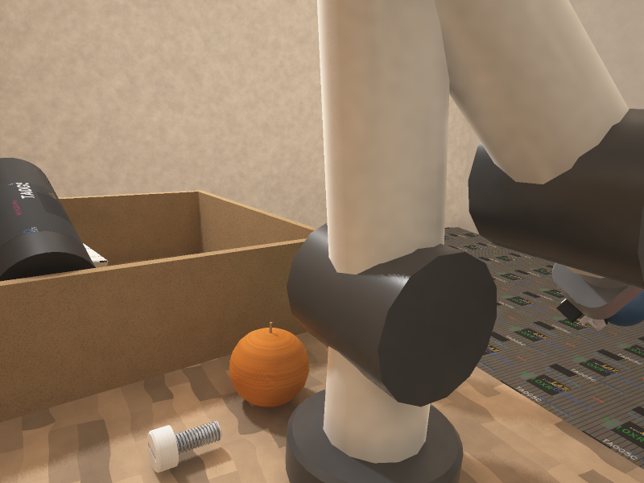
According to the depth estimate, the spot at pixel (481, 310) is 31.1 cm from the camera.
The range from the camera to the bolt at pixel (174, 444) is 35.0 cm.
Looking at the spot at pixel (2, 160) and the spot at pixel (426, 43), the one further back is the spot at pixel (2, 160).
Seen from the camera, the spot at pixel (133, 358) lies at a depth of 46.4 cm.
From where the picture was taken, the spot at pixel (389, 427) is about 32.2 cm away.
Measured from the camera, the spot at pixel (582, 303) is 41.6 cm away.
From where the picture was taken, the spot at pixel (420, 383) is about 29.6 cm away.
